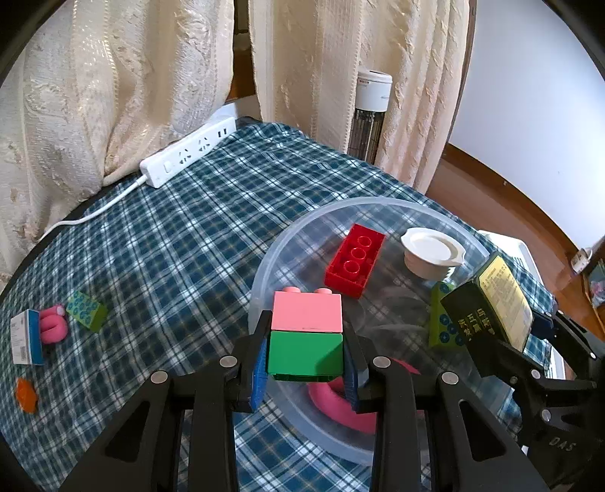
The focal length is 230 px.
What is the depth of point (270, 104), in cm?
43.1
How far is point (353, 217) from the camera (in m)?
0.226
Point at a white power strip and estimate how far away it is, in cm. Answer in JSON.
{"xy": [188, 151], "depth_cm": 30.8}
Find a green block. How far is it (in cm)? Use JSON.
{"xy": [441, 322], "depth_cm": 15.5}
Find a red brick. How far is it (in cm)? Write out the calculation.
Location: (353, 265)
Endpoints: (335, 252), (373, 268)
Size in pixels = sqrt((373 - 335)^2 + (268 - 252)^2) = 41 px
Physical size ≈ 3.3 cm
Distance from the camera = focal length * physical size / size in pixels = 230 * 3.3 / 41 = 18.5 cm
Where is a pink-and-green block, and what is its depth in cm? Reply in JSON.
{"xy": [305, 326], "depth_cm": 9.8}
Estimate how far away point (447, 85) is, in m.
0.766
